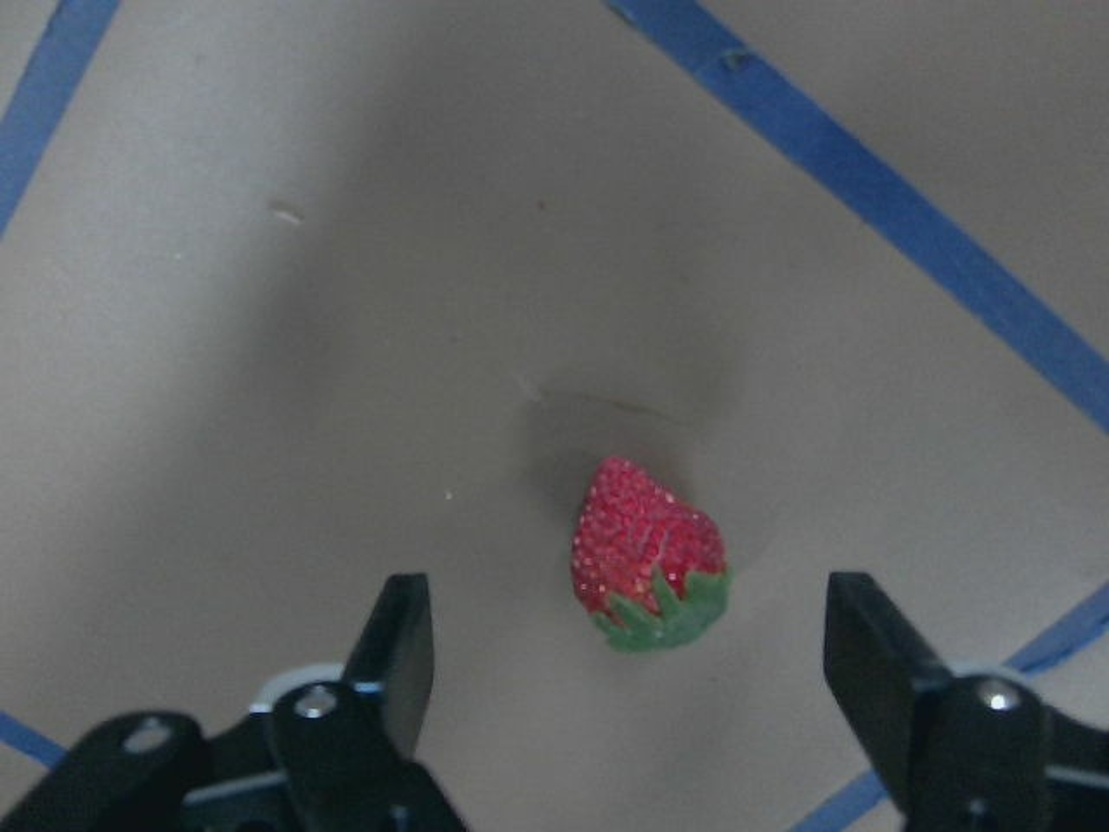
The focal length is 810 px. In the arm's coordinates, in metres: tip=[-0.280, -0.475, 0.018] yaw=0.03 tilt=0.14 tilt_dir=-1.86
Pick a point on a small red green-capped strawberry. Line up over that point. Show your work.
Small red green-capped strawberry: pixel (645, 557)
Going straight down, the gripper lands at: (626, 608)
Error right in the image ≈ 0.003 m
Error up in the image ≈ 0.010 m
Image right, in the arm's axes = (cos(yaw), sin(yaw)) = (cos(0.03), sin(0.03)) = (1.000, 0.030)
Image up, in the arm's axes = (-sin(yaw), cos(yaw)) = (-0.030, 1.000)
Move = error right × image right + error up × image up = 0.003 × (1.000, 0.030) + 0.010 × (-0.030, 1.000) = (0.003, 0.010) m
Goal = tip + move = (-0.280, -0.475) + (0.003, 0.010) = (-0.277, -0.465) m
Length of the move = √(0.003² + 0.010²) = 0.010 m
Lined up before the move (within 0.02 m)? 0.010 < 0.02, so yes
